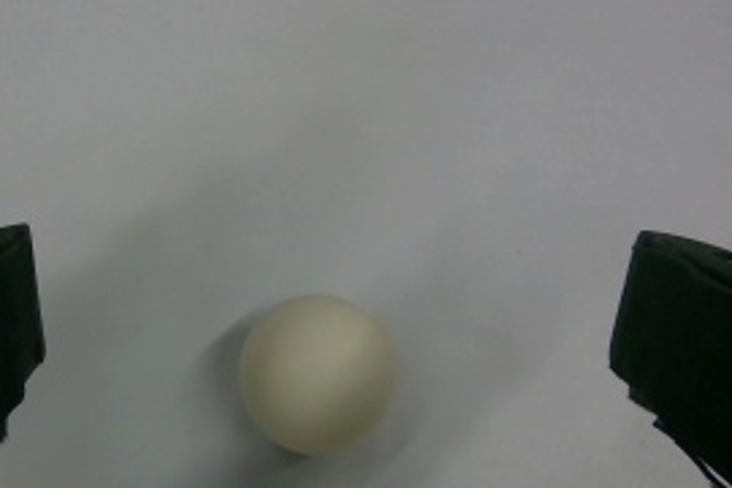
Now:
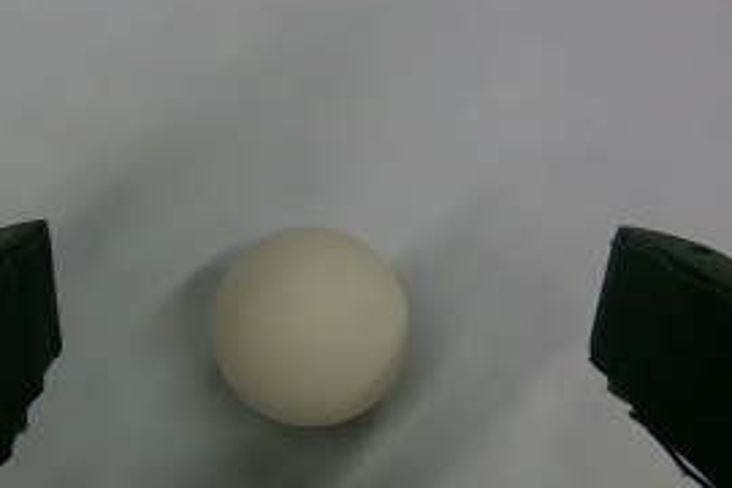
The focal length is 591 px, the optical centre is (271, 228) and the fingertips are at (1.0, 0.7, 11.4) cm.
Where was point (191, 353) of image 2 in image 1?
[219, 402]
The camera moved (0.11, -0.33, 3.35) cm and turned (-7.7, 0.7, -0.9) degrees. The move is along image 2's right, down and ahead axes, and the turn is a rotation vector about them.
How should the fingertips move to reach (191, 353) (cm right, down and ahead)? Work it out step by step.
Same point in image 1: (219, 402)
Lens distortion: small
Without the rotation = (219, 402) rotated by (7.7, -0.7, 0.9) degrees = (211, 318)
Parallax in y = 318 - 353 = -35 px
Pixels from centre = 318 - 228 = 90 px
Depth = (focal length × move down - pixels from centre × move ahead) / parallax = (591 × (-0.33) - 90 × 3.35) / (-35) = (-195.03 - 301.5) / (-35) = -496.53 / (-35) = 14.2 cm
Right of the camera = (x - centre x) × depth / focal length = (191 - 271) × 14.2 / 591 = -1.9 cm
Down from the camera = (y - centre y) × depth / focal length = (353 - 228) × 14.2 / 591 = 3.0 cm
Offset = (right, down, depth) - fingertips = (-1.9, 3.0, 14.2) - (1.0, 0.7, 11.4) = (-2.9, 2.3, 2.8) cm
Would the fingertips close on that exact spot? no
